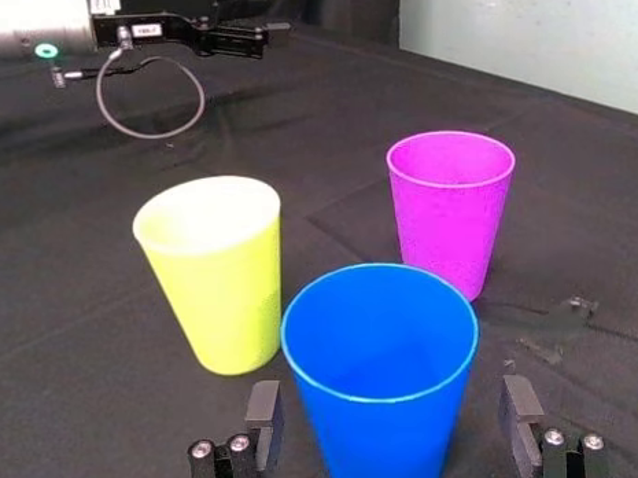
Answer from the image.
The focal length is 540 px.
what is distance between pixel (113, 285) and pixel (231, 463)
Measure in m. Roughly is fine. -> 0.22 m
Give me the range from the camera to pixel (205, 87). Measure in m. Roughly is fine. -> 0.64 m
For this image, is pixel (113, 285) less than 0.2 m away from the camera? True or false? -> false
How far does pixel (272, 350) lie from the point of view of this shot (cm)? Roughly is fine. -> 27 cm
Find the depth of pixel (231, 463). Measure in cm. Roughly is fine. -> 15 cm
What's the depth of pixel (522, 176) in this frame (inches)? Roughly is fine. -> 16 in
